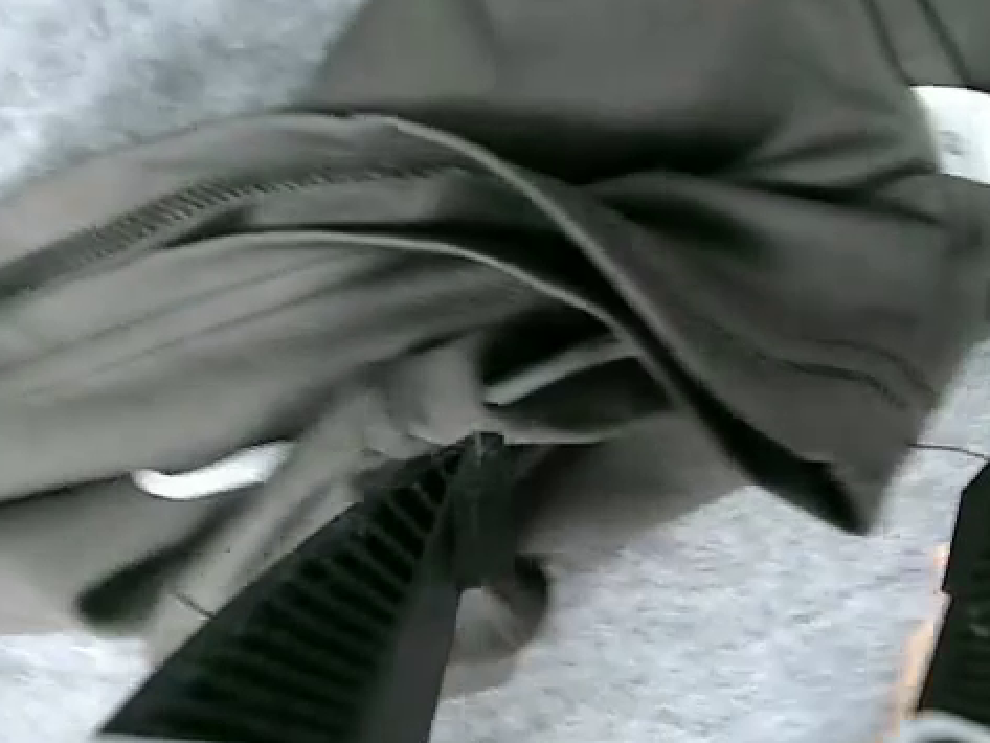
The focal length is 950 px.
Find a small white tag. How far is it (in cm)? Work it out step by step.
Position in the image: (976, 124)
Endpoints: (968, 88), (968, 178)
Size in pixels = 178 − 88 = 90 px
True size ≈ 1.6 cm
Distance = focal length × true size ÷ size in pixels = 950 × 1.6 ÷ 90 = 16.9 cm
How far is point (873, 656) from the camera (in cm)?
23.5
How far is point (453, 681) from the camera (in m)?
0.24
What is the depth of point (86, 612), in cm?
22.5
